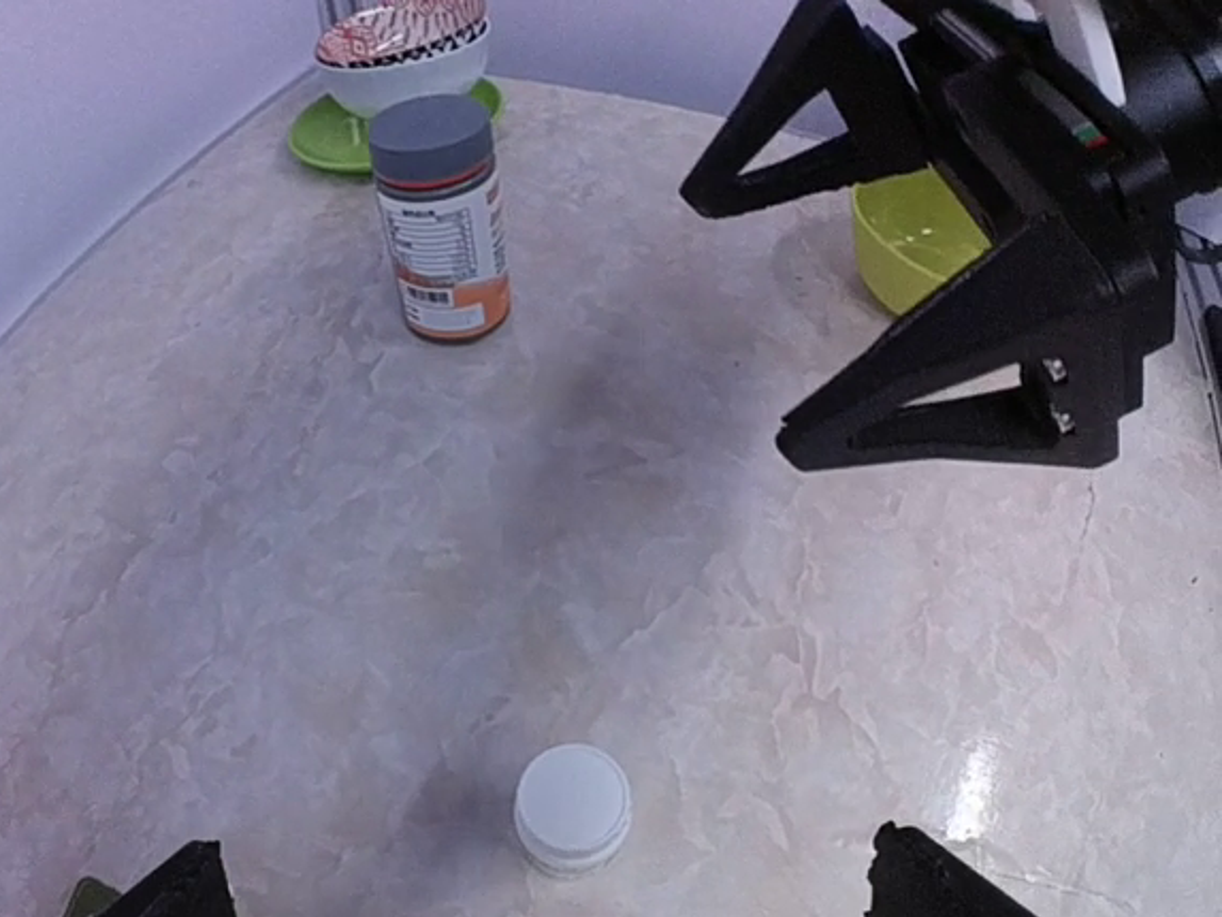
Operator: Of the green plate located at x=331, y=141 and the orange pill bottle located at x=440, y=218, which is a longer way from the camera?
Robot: The green plate is the more distant one.
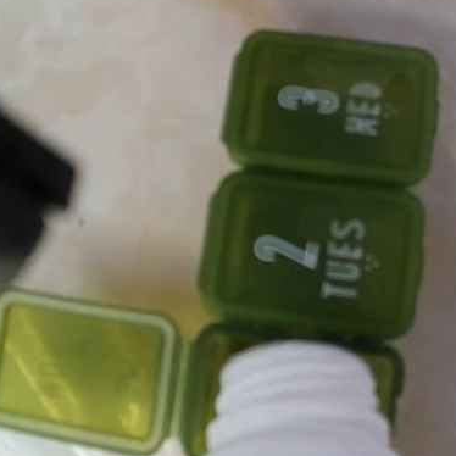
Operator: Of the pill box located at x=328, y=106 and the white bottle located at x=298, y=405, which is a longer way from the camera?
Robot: The pill box is the more distant one.
